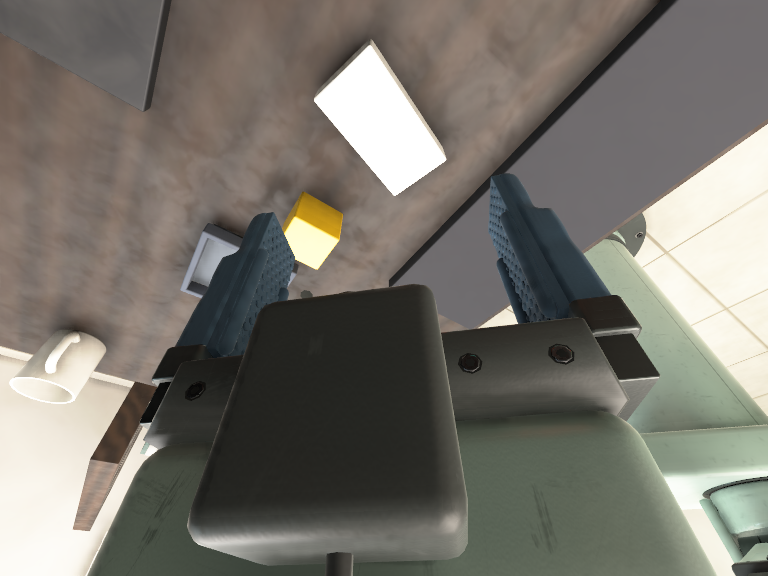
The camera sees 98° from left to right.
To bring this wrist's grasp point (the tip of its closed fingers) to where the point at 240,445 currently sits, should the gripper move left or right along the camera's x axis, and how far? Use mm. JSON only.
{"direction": "left", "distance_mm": 18}

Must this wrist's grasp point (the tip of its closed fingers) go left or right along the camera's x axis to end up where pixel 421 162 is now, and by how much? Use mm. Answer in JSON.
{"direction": "right", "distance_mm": 34}

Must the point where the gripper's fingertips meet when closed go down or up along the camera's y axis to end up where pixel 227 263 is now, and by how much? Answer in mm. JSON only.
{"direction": "down", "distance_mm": 22}

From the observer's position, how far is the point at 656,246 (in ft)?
4.40

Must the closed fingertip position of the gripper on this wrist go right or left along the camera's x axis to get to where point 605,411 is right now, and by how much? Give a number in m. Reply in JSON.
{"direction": "right", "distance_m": 0.040}

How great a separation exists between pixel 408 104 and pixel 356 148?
5.7cm

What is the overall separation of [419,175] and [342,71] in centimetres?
10.6

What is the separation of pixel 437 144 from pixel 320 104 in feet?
0.34

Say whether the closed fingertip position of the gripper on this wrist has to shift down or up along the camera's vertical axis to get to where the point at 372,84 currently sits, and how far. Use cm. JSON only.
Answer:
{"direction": "up", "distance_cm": 12.8}

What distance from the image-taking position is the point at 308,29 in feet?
0.85

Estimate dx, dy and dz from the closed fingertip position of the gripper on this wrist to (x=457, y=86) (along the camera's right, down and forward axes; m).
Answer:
(0.063, -0.142, 0.133)

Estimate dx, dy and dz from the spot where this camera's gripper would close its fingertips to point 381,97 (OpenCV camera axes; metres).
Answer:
(-0.002, -0.121, 0.113)

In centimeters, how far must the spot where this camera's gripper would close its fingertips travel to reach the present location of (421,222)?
23.7

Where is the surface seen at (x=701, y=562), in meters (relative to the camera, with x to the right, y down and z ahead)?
(0.041, 0.035, 0.043)

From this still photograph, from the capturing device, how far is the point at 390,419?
0.04 meters

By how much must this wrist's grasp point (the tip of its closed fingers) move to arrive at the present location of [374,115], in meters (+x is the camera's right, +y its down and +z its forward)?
(-0.008, -0.112, 0.122)

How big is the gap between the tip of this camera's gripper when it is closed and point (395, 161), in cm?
17.2

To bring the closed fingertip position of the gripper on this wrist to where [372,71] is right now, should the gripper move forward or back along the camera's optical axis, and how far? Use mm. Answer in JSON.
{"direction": "forward", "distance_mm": 100}

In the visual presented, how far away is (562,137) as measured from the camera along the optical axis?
301mm

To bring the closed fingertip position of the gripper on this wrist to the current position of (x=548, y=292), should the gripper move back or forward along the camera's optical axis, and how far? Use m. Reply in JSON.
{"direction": "back", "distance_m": 0.064}
